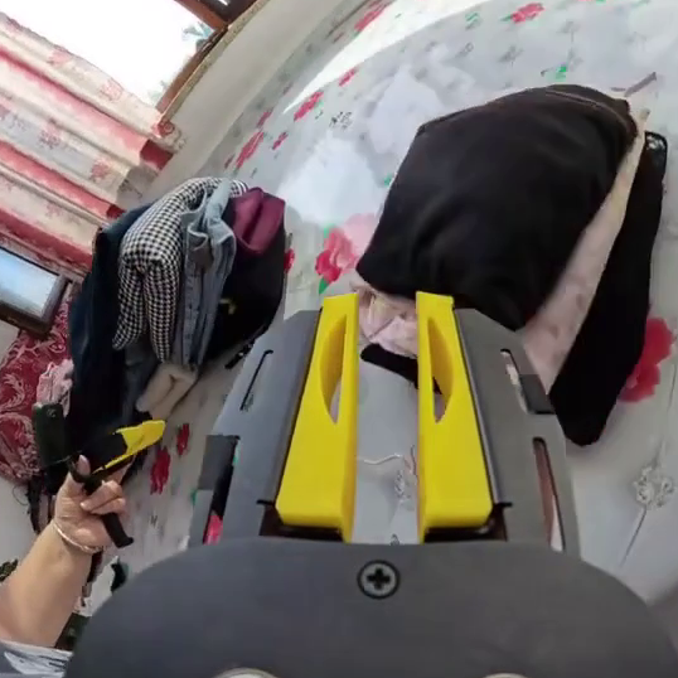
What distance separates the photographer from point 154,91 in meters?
1.558

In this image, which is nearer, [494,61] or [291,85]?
[494,61]

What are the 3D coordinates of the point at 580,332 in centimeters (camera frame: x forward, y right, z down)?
(27.0, 21.4, -0.3)

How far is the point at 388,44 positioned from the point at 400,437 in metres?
1.221

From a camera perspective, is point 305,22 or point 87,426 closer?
point 87,426

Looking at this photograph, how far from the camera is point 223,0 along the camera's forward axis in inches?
53.77

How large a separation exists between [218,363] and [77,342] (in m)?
0.368

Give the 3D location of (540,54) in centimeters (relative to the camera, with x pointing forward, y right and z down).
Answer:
(47.5, 38.5, -54.8)

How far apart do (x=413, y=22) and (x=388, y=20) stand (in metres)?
0.239

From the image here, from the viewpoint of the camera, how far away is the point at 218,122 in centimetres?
165.5

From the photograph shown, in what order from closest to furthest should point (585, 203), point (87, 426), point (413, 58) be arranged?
point (585, 203), point (413, 58), point (87, 426)

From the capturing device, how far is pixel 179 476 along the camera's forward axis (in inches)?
33.15

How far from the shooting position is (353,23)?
1324mm

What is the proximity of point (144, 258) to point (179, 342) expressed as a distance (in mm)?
210

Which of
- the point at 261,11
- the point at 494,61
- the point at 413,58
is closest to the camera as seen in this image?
the point at 494,61

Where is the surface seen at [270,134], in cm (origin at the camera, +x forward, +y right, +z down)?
(132.6, -30.4, -85.3)

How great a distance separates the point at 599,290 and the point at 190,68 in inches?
84.98

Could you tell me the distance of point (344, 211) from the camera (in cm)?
71.2

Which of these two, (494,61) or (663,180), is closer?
(663,180)

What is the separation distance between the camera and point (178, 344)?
2.446ft

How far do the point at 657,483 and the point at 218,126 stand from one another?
215.5cm

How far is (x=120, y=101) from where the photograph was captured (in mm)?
1391

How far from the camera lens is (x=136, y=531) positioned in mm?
959
